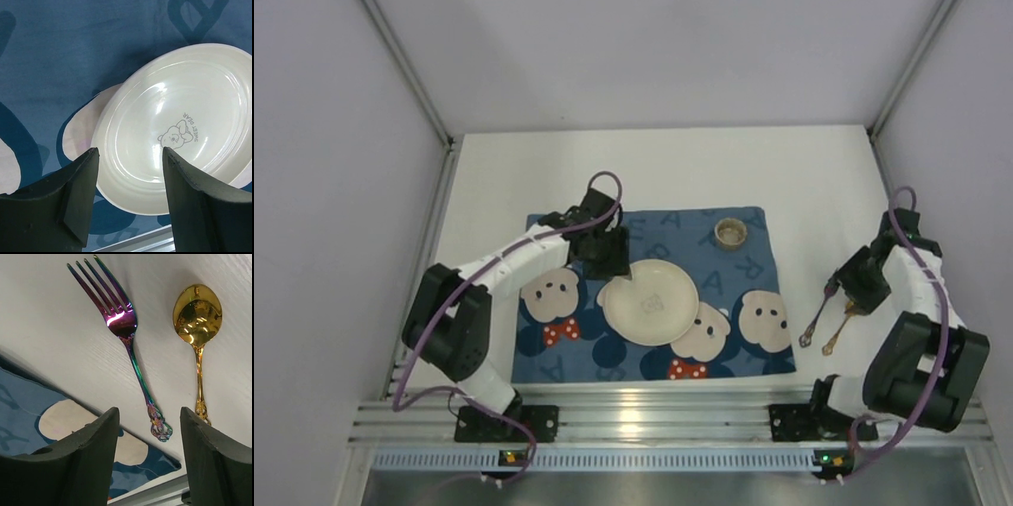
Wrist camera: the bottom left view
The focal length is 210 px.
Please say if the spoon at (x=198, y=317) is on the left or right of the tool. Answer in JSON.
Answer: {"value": "right"}
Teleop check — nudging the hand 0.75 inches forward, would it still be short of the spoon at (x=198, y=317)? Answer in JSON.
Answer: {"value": true}
